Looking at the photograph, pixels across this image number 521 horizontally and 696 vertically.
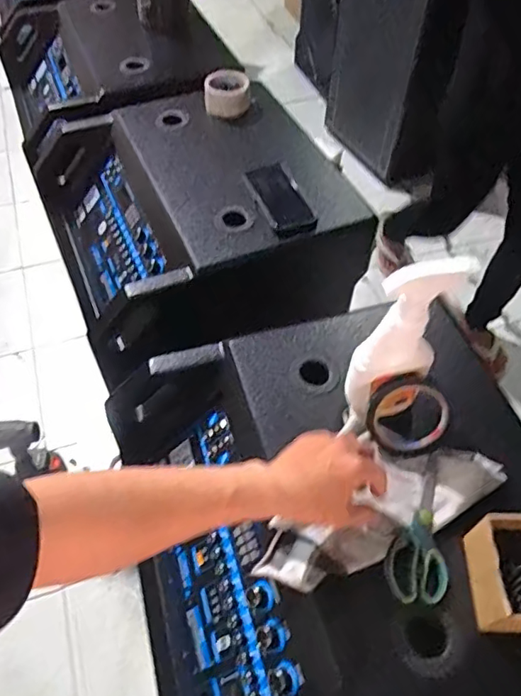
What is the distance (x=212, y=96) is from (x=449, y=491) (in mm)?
897

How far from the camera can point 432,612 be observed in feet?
1.810

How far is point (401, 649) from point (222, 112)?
999 millimetres

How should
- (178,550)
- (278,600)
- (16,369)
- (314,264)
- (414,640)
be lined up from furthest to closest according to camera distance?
(16,369), (314,264), (178,550), (278,600), (414,640)

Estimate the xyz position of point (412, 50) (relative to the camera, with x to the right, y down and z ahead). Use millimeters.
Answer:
(543, -1062, 1985)

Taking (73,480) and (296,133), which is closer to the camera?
(73,480)

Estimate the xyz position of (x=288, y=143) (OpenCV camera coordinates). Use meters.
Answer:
(0.050, -0.364, 0.982)

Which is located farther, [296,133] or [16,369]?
[16,369]

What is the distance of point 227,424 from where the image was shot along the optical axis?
2.411 ft

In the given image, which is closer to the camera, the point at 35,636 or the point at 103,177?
the point at 103,177

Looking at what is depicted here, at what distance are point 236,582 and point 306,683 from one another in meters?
0.134

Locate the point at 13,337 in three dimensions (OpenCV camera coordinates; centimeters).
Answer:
(-83.6, -3.6, 182.0)

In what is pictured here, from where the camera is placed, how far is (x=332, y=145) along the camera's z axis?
2500 millimetres

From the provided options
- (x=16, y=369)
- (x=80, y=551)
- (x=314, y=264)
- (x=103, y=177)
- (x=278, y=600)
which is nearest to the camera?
(x=80, y=551)

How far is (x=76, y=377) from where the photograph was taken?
1.857 m

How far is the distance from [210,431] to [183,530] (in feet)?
0.963

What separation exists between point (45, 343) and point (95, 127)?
0.893m

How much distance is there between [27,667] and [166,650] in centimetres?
78.3

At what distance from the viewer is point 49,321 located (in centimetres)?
184.3

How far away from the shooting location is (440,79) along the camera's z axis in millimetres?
2041

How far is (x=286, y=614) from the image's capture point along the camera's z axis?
23.42 inches

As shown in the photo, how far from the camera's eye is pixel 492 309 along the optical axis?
1.715 metres

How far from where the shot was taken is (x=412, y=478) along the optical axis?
620mm
